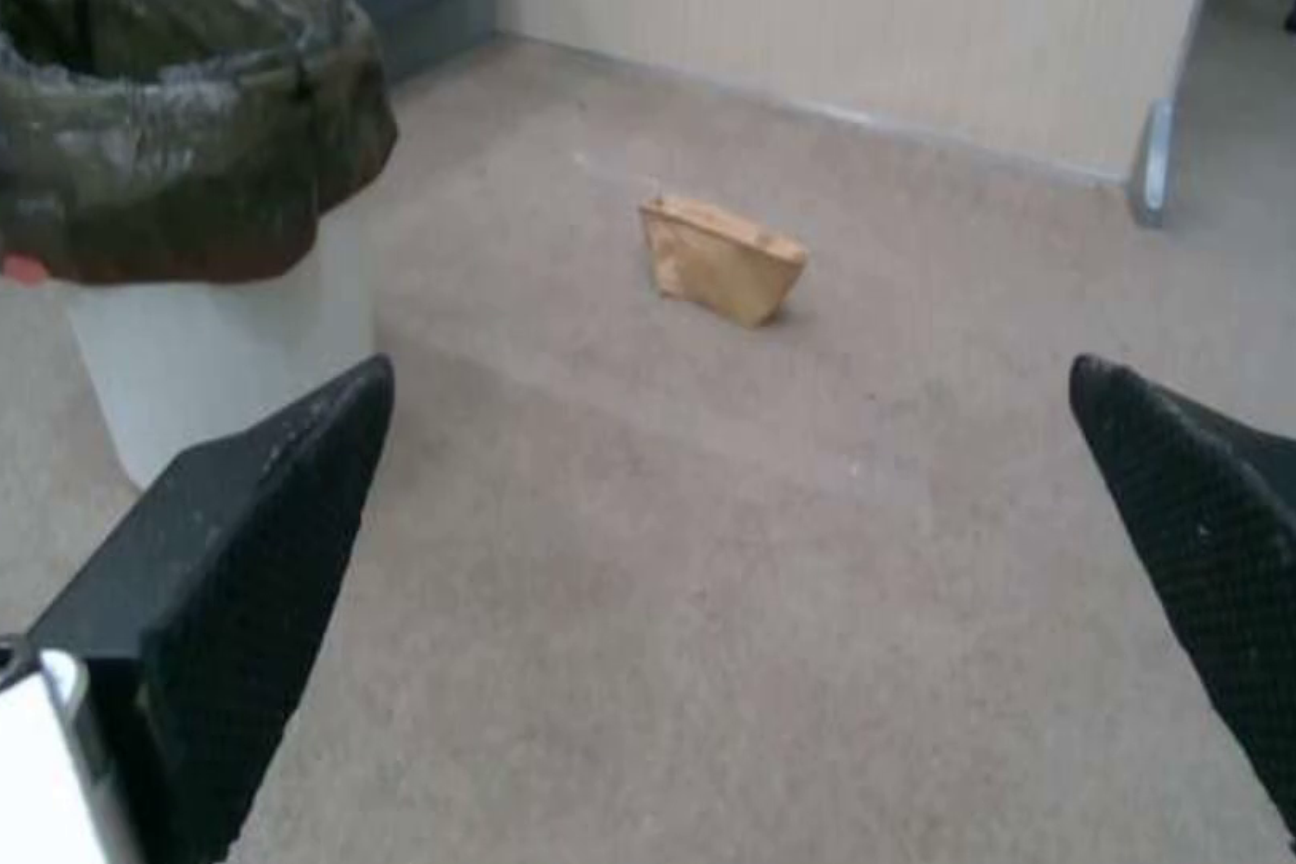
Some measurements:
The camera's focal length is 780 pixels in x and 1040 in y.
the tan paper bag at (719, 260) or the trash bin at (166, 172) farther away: The tan paper bag.
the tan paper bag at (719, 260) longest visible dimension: 18.5 cm.
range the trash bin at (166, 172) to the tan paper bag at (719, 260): 54.1 cm.
